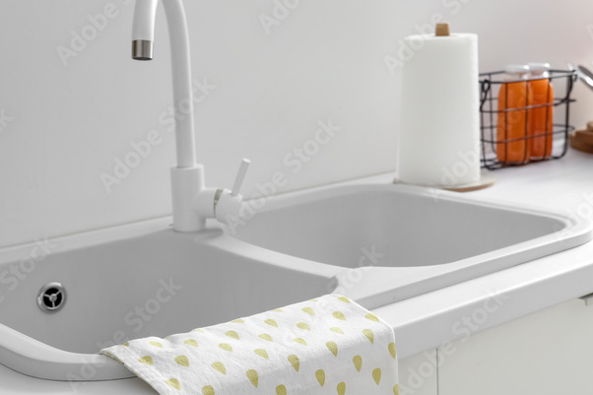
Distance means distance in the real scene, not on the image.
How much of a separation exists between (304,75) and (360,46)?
0.43 feet

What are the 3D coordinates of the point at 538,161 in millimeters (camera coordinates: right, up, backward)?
(460, 69, -1737)

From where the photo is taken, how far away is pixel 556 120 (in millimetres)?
1991

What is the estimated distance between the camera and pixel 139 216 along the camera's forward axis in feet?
4.70

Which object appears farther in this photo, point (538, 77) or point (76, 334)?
point (538, 77)

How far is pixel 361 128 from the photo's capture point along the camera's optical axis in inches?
65.8

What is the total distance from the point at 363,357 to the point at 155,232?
0.53 metres

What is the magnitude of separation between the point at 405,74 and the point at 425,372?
2.15ft

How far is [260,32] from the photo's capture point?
151cm

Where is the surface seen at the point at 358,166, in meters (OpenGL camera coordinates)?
(0.11, 0.06, -1.68)

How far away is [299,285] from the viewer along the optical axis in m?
1.12

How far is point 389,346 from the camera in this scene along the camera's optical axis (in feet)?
2.97

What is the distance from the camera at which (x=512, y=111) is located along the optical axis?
1.70 m

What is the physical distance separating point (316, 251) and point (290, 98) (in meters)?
0.26

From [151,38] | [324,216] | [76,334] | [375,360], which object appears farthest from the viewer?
[324,216]

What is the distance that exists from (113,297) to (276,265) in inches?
11.0

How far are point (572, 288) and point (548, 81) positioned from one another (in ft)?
2.32

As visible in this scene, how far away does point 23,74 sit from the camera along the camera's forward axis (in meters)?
1.29

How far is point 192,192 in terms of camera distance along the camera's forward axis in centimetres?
130

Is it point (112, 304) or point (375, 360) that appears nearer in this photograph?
point (375, 360)

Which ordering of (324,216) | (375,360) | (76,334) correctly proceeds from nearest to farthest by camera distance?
(375,360) < (76,334) < (324,216)

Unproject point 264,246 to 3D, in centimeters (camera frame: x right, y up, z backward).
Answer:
(-5, -8, -147)

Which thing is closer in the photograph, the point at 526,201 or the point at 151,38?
the point at 151,38
